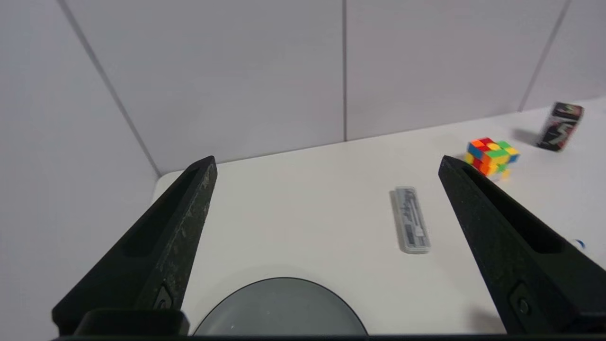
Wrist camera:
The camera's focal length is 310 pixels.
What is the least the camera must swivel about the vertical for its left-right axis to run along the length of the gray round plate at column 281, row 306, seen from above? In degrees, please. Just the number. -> 2
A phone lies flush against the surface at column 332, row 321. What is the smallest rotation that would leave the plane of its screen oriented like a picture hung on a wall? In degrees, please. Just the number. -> 73
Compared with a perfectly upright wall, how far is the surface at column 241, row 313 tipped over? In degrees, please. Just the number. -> 74
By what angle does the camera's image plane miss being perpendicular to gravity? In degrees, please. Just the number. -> 47
